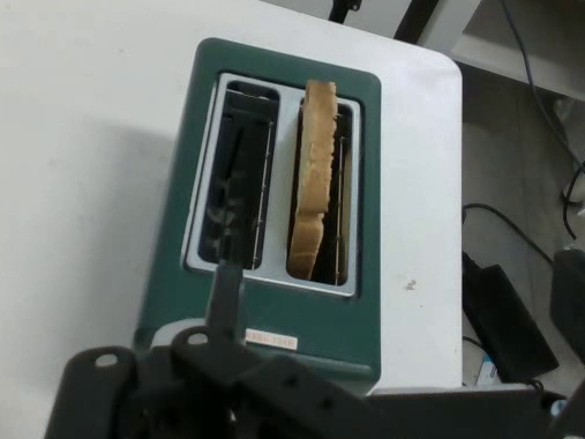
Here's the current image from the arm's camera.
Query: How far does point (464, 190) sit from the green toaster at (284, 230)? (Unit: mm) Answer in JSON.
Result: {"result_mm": 1070}
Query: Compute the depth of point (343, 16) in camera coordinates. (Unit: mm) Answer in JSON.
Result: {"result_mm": 849}
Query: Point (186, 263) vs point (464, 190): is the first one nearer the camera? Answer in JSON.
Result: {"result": true}
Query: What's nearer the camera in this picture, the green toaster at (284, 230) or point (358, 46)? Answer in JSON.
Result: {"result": "green toaster at (284, 230)"}
